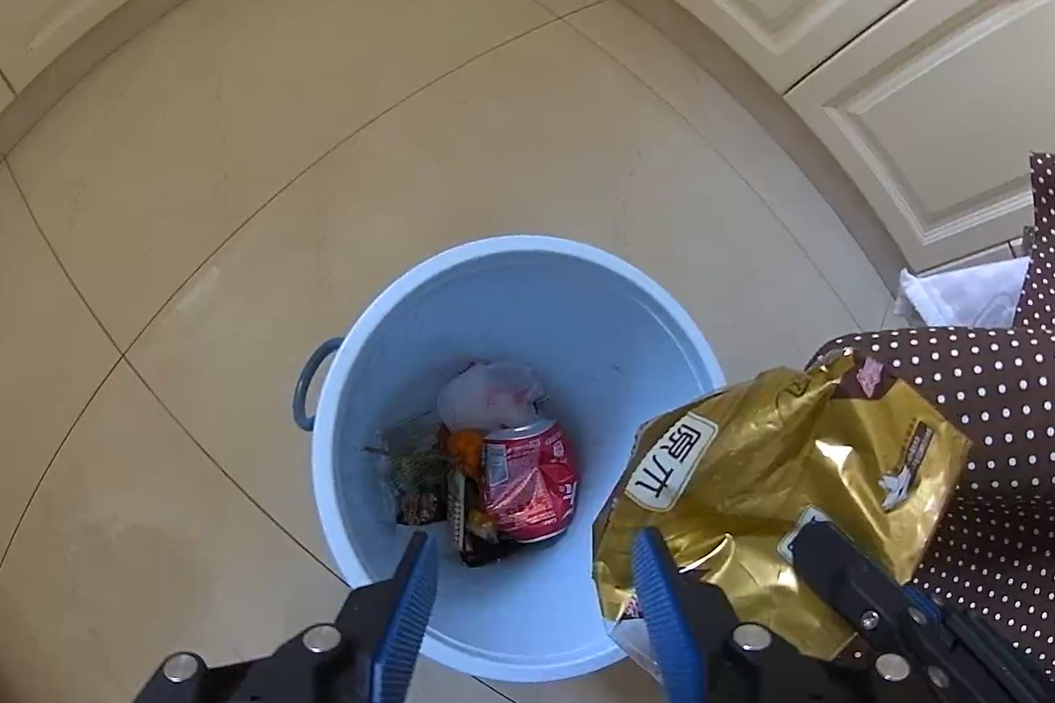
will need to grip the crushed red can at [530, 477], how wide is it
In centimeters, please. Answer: 8.9 centimeters
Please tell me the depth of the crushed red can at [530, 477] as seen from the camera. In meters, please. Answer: 0.440 meters
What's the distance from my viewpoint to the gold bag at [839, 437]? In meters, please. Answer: 0.135 meters
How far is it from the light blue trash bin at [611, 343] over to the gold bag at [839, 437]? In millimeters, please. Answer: 215 millimeters
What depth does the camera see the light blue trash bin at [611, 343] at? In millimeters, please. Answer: 338 millimeters
